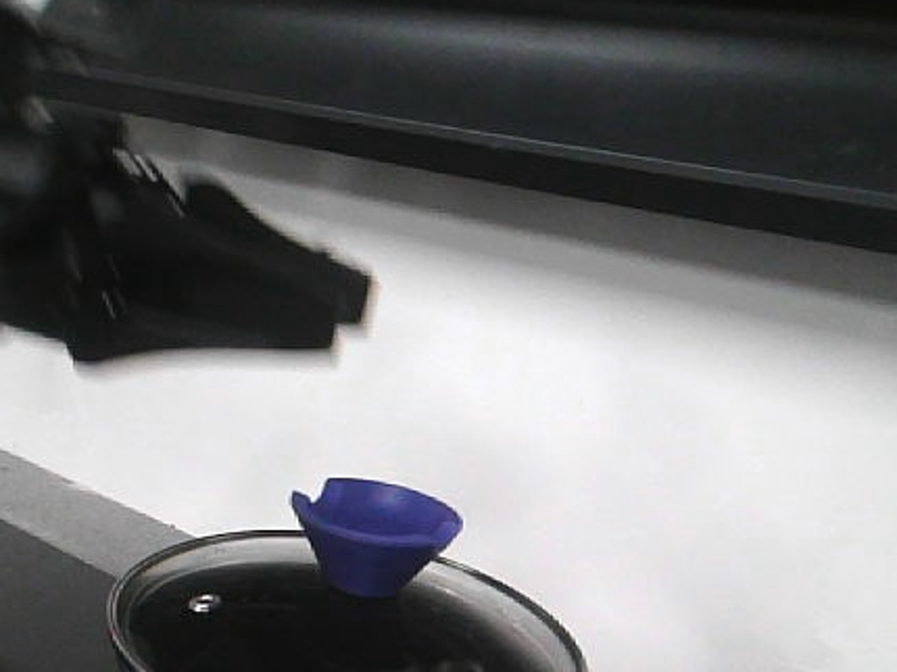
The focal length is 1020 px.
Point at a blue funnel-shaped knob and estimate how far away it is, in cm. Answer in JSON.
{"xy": [357, 545], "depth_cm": 34.1}
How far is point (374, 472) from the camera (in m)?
0.690
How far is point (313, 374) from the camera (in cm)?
70.4
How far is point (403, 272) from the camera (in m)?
0.648
